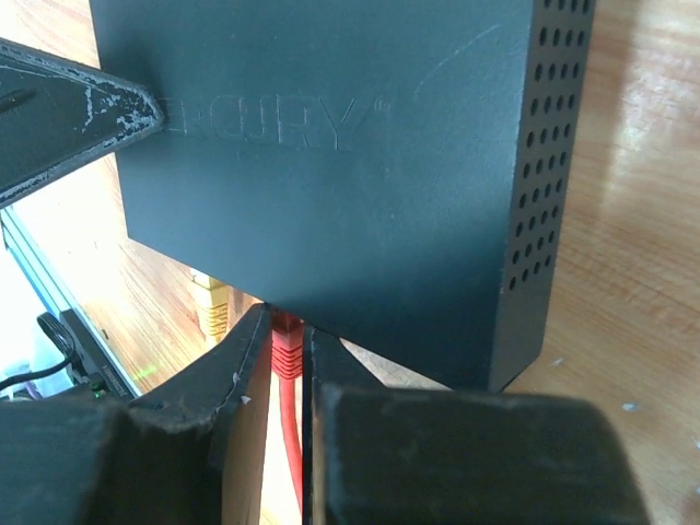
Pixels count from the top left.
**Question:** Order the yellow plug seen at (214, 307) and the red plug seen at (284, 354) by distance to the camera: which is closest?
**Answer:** the red plug

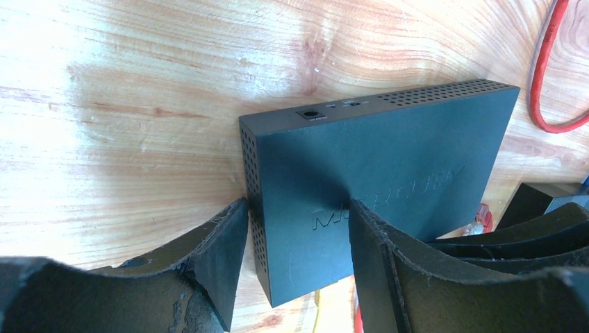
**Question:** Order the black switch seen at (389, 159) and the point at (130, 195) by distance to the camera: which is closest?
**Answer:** the point at (130, 195)

